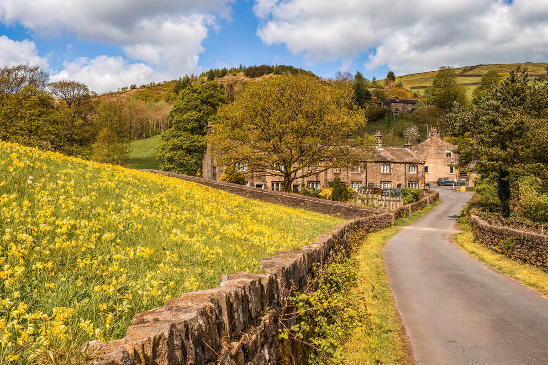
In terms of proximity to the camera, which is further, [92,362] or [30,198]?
[30,198]

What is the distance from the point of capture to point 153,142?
75812 mm

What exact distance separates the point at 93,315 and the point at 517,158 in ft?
103

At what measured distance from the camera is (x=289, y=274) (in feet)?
16.4

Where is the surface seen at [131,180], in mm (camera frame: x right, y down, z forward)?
(-4738, -68, 10289)

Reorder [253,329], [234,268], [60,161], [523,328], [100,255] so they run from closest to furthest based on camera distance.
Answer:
[253,329]
[100,255]
[234,268]
[523,328]
[60,161]

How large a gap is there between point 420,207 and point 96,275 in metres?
41.0

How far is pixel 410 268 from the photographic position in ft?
43.2

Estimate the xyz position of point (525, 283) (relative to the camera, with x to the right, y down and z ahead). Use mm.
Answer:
(8707, 3503, 10734)

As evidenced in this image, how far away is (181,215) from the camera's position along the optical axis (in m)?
7.92

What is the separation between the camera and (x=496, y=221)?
19609 millimetres

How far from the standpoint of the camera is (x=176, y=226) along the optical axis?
6.93 m

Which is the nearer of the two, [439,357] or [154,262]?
[154,262]

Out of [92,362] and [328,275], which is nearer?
[92,362]

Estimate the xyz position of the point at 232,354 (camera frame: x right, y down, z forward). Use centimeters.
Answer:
(-41, 172, 310)

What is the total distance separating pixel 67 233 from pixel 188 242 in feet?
6.47

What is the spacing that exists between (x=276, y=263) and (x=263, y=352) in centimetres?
147

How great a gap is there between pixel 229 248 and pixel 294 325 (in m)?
2.09

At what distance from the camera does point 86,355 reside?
6.39 feet

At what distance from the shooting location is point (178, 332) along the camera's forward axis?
2.39 m

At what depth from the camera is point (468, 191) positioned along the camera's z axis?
58688 mm

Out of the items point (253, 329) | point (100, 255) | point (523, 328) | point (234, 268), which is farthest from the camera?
point (523, 328)

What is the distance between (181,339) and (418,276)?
11.6 meters
